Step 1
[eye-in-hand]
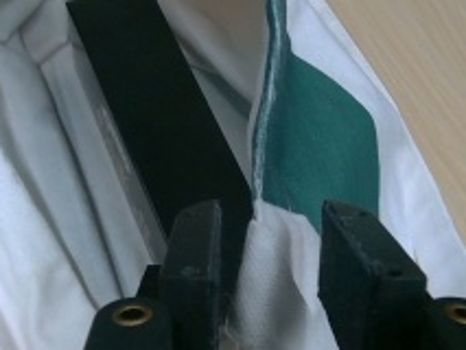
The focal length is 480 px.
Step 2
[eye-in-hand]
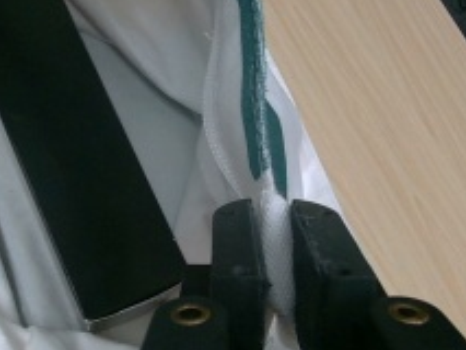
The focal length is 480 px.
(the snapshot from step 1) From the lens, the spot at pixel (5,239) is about 20.8 centimetres away.
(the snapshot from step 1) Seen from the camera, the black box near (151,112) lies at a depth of 23.5 centimetres.
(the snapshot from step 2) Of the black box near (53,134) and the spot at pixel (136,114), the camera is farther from the spot at pixel (136,114).
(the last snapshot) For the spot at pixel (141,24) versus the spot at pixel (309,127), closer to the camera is the spot at pixel (141,24).
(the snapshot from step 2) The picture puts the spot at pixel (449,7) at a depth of 162.7 centimetres.
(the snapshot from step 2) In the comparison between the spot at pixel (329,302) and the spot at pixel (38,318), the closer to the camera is the spot at pixel (329,302).
